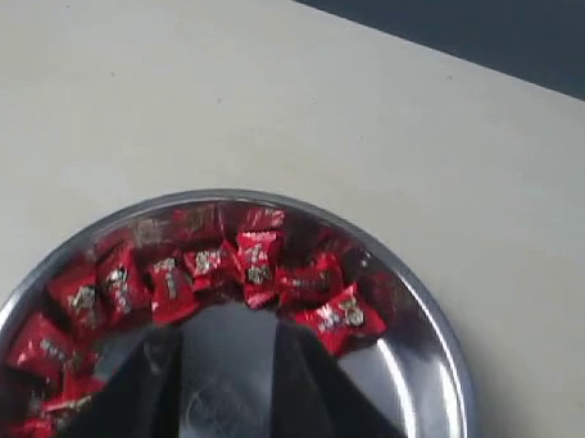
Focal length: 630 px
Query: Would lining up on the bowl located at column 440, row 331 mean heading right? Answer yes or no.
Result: Yes
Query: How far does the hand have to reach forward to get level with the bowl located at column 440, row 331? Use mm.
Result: 162 millimeters
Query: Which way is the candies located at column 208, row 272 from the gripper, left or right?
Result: Left
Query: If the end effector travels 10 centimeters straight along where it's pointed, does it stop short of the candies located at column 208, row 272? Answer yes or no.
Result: Yes
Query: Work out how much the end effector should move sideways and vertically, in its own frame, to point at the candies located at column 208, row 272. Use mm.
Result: 11 millimeters left; 89 millimeters down
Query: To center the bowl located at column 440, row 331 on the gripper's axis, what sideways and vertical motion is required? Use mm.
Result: 102 millimeters right; 94 millimeters down
